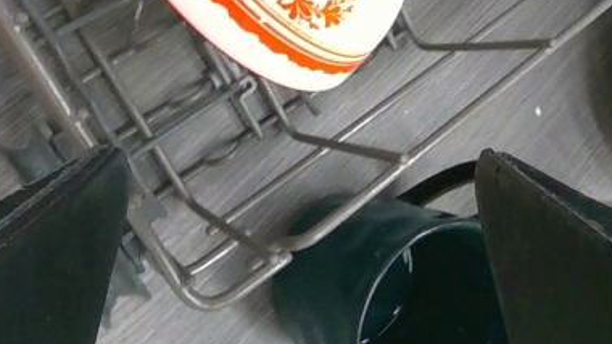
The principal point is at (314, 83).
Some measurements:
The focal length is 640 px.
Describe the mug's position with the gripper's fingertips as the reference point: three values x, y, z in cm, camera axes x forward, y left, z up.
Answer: (15.6, -5.4, -10.5)
